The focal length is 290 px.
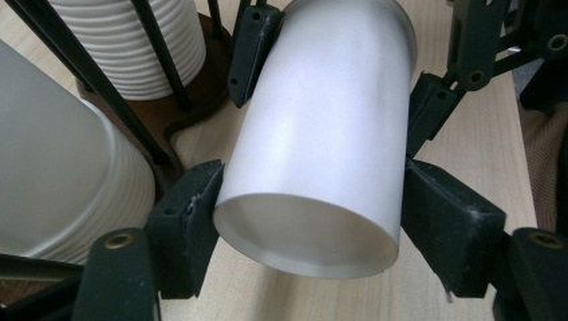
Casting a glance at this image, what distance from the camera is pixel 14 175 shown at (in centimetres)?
8.3

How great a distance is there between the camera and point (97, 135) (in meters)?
0.114

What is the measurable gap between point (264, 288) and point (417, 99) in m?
0.115

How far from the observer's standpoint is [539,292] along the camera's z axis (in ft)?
0.151

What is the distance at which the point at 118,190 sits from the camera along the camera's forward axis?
0.123 meters

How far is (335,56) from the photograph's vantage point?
8.2 centimetres

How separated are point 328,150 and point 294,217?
0.018m

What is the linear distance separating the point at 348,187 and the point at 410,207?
30 millimetres

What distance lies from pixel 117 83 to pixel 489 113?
0.243 meters

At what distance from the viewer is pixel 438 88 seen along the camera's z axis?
102 millimetres

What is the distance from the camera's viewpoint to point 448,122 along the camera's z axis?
0.196 m

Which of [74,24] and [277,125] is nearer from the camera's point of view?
[277,125]

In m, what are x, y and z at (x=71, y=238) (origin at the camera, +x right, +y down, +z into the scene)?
(-0.080, 0.029, 0.108)

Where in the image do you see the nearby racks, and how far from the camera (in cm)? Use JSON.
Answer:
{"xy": [126, 121], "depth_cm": 12.9}

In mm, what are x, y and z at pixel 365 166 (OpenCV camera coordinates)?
(19, 1, 69)

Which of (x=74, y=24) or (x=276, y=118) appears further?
(x=74, y=24)

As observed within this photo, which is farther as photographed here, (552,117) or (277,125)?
(552,117)

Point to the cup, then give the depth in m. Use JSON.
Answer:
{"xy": [322, 149], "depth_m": 0.069}

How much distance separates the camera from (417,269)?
0.507 feet
